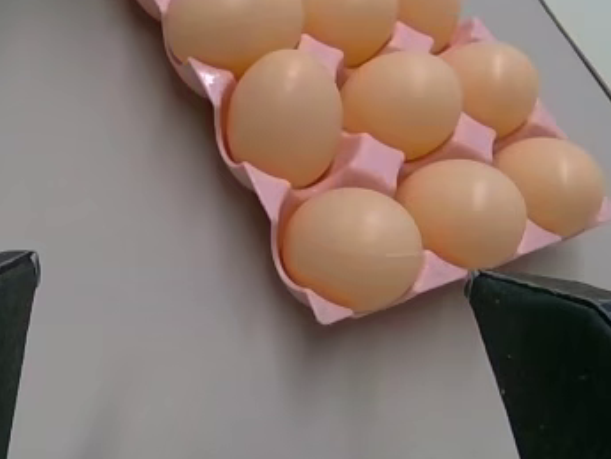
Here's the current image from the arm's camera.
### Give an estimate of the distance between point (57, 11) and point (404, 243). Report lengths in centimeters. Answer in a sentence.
A straight line from point (57, 11) to point (404, 243) would be 16.9cm long.

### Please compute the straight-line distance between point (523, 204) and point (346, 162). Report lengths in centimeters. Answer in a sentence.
distance from point (523, 204) to point (346, 162) is roughly 6.0cm

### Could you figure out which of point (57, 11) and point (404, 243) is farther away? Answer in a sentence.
When point (57, 11) and point (404, 243) are compared by camera distance, the farther is point (57, 11).

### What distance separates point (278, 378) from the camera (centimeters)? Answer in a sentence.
Point (278, 378) appears at a camera distance of 21.8cm.

